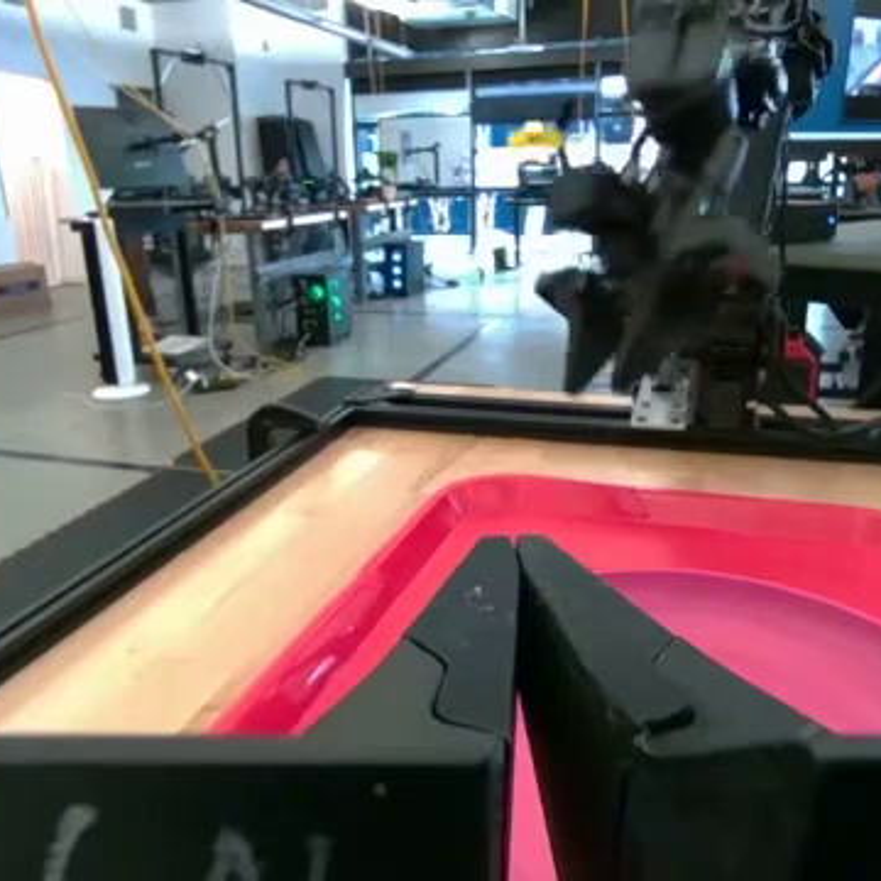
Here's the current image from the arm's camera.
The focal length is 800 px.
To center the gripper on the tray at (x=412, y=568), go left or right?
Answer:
Left for the tray at (x=412, y=568).
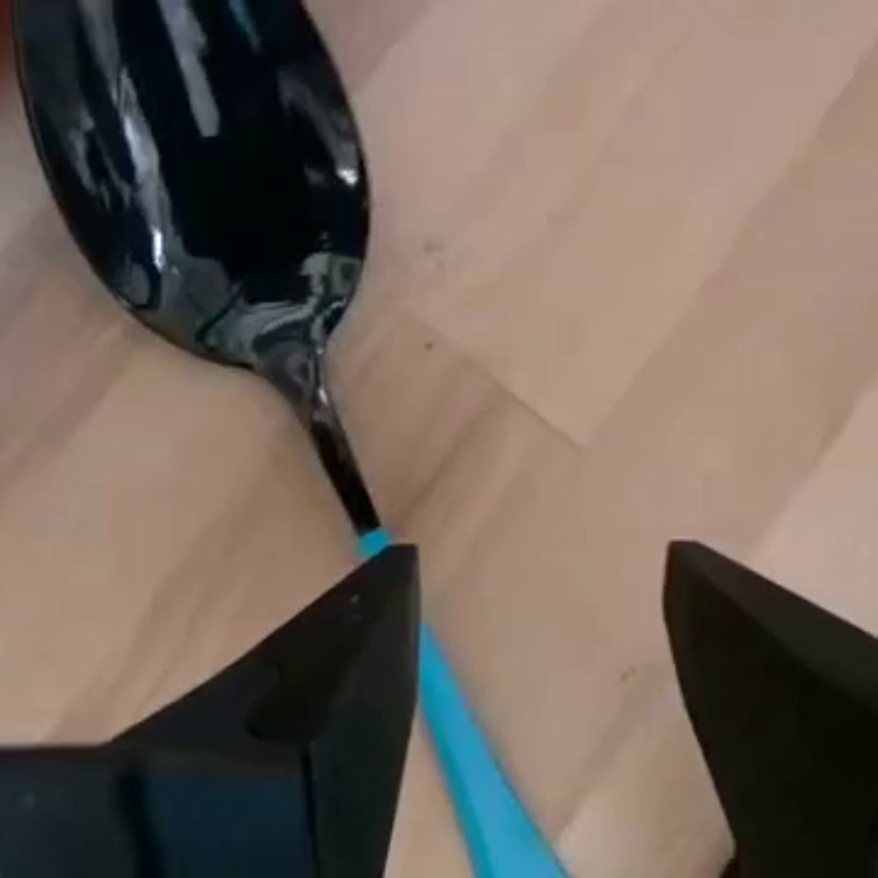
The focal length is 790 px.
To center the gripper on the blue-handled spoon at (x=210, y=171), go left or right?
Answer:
Left for the blue-handled spoon at (x=210, y=171).
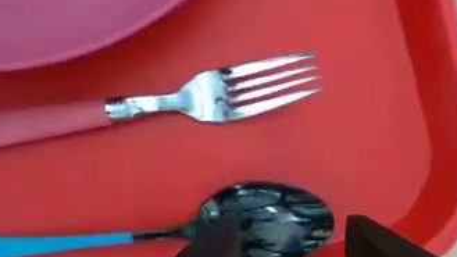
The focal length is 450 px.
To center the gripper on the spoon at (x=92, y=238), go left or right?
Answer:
Left for the spoon at (x=92, y=238).
